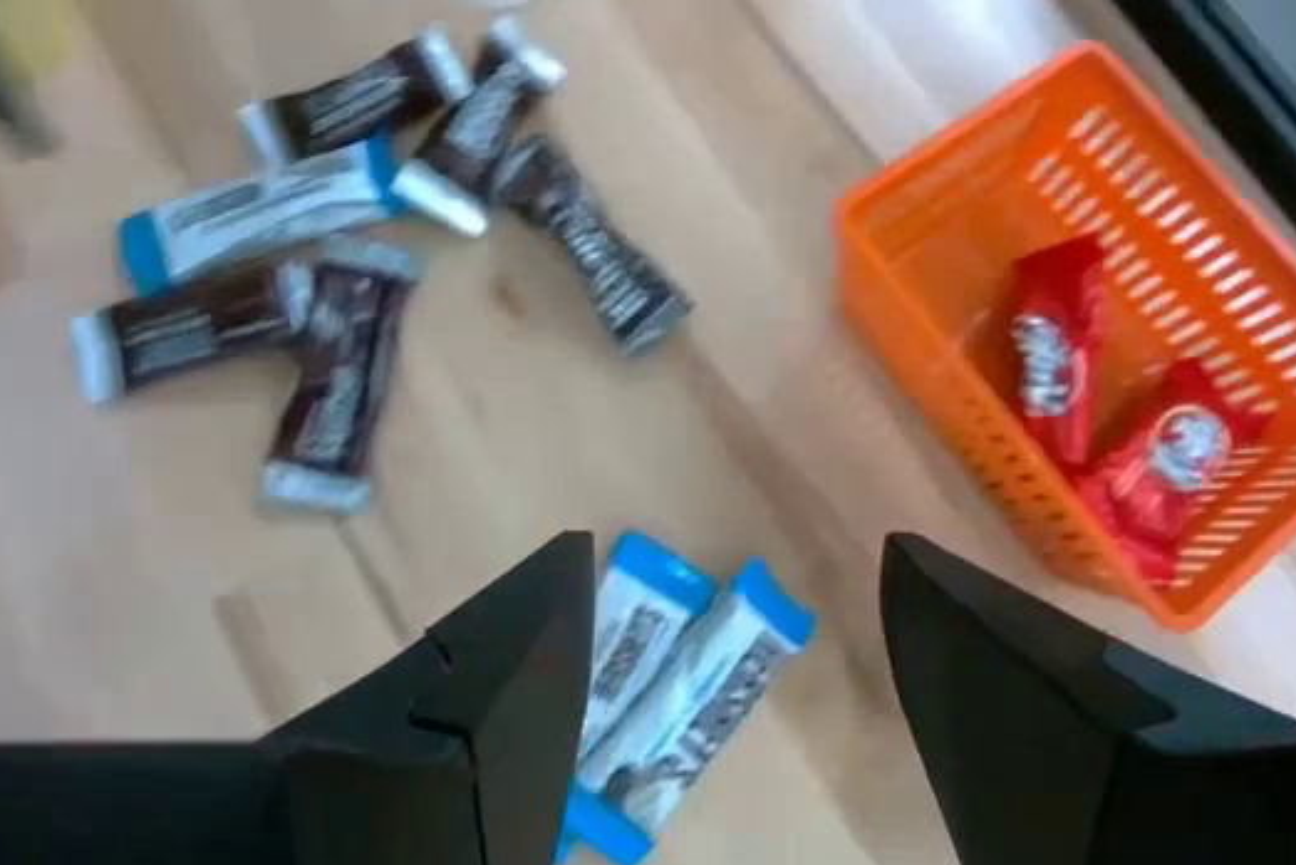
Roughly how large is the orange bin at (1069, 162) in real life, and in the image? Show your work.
Real span ≈ 15.1 cm
Edges: (928, 144), (1292, 536)
Span in pixels = √((1292 - 928)² + (536 - 144)²) = 535 px
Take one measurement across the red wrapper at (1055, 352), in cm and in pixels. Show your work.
Real span ≈ 2.3 cm
Edges: (1020, 351), (1095, 355)
Span in pixels = √((1095 - 1020)² + (355 - 351)²) = 75 px
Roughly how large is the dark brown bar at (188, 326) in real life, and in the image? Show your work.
Real span ≈ 7.8 cm
Edges: (78, 363), (311, 287)
Span in pixels = √((311 - 78)² + (363 - 287)²) = 245 px
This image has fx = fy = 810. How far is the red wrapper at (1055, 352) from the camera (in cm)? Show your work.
Distance from the camera = focal length · real span / span in pixels = 810 · 2.3 / 75 = 24.8 cm
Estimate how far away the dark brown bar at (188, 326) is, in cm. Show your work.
Distance from the camera = focal length · real span / span in pixels = 810 · 7.8 / 245 = 25.8 cm
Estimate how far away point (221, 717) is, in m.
0.238
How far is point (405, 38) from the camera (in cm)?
29.8
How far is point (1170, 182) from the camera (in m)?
0.256
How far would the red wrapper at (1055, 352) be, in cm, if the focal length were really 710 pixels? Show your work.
Distance from the camera = focal length · real span / span in pixels = 710 · 2.3 / 75 = 21.8 cm
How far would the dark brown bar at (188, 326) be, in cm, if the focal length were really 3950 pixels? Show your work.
Distance from the camera = focal length · real span / span in pixels = 3950 · 7.8 / 245 = 125.8 cm
